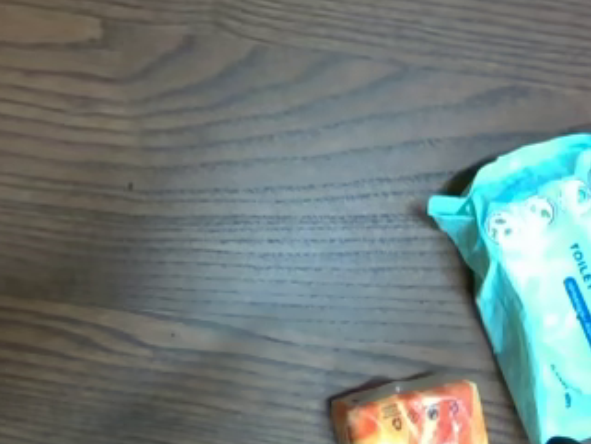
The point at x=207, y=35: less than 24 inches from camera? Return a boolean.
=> true
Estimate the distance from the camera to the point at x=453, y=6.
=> 11.2 inches
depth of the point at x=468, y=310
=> 10.7 inches
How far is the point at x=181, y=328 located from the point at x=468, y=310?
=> 4.9 inches
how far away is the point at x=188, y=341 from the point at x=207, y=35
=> 5.2 inches
